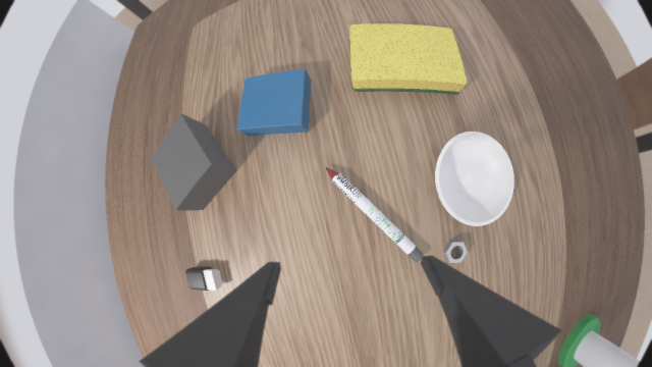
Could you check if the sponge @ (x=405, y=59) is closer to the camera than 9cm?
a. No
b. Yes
a
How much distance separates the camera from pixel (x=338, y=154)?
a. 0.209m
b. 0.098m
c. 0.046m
a
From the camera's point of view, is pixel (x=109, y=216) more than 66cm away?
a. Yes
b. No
b
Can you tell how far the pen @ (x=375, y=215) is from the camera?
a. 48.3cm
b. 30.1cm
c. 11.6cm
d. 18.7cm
d
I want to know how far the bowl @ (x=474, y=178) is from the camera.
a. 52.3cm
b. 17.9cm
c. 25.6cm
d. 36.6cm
b
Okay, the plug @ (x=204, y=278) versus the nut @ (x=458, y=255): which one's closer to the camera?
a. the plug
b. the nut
b
